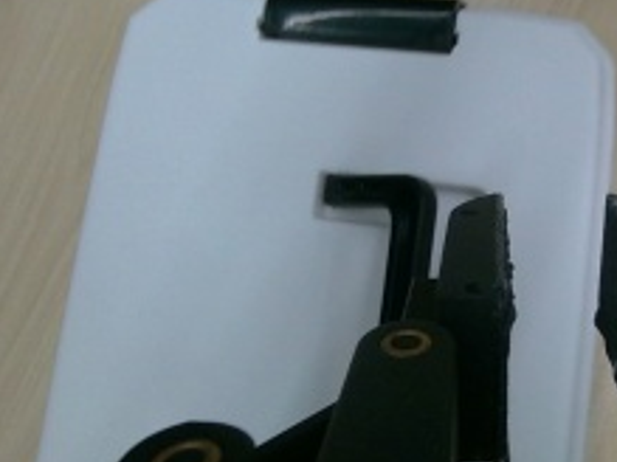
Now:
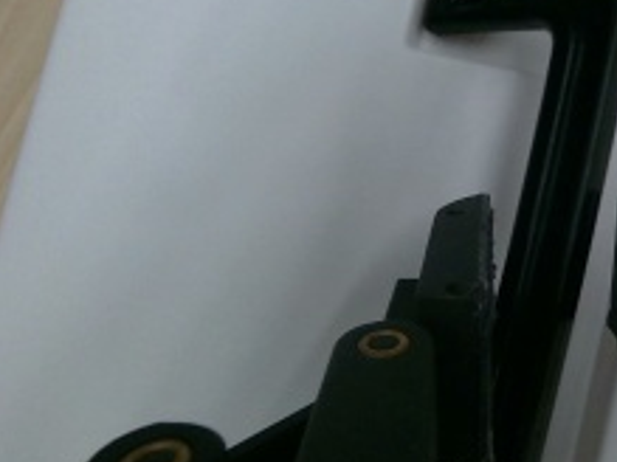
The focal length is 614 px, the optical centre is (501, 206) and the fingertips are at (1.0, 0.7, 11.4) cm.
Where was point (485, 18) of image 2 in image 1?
[358, 199]
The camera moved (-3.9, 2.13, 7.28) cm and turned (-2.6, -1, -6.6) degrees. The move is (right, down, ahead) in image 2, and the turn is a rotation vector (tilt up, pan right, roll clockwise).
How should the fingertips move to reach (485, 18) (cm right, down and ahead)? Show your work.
Match in image 1: (358, 199)
Lens distortion: small
Without the rotation = (358, 199) rotated by (2.6, 1, 6.6) degrees = (372, 155)
Shift in y = 155 - 18 = 137 px
Pixels from centre = 155 - 206 = -51 px
Depth = (focal length · move down - pixels from centre · move ahead) / shift = (614 · 2.13 - (-51) · 7.28) / 137 = (1307.82 - (-371.28)) / 137 = 1679.1 / 137 = 12.3 cm
Right of the camera = (x - centre x) · depth / focal length = (485 - 501) · 12.3 / 614 = -0.3 cm
Down from the camera = (y - centre y) · depth / focal length = (18 - 206) · 12.3 / 614 = -3.8 cm
From the fingertips = (right, down, depth) - fingertips = (-0.3, -3.8, 12.3) - (1.0, 0.7, 11.4) = (-1.3, -4.5, 0.9) cm
If I closed now, would that point be between the fingertips? no
